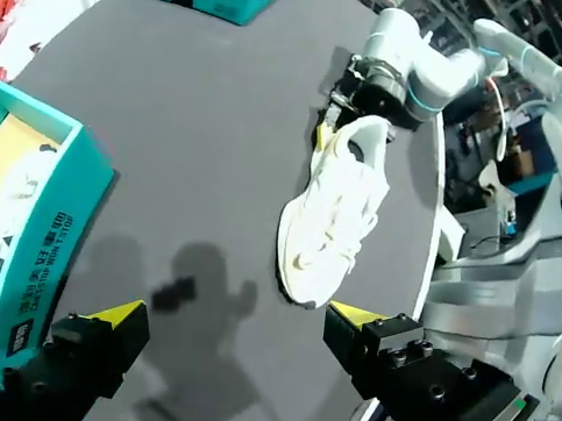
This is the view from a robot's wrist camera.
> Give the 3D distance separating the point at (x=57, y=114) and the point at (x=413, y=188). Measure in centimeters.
approximately 63.6 centimeters
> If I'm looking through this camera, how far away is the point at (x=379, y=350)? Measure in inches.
approximately 2.8 inches
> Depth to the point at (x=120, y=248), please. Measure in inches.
approximately 10.7 inches
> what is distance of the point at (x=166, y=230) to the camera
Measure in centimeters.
approximately 30.2 centimeters
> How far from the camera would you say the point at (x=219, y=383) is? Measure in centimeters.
approximately 28.7 centimeters
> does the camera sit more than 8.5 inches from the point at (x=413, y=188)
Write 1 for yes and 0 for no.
1
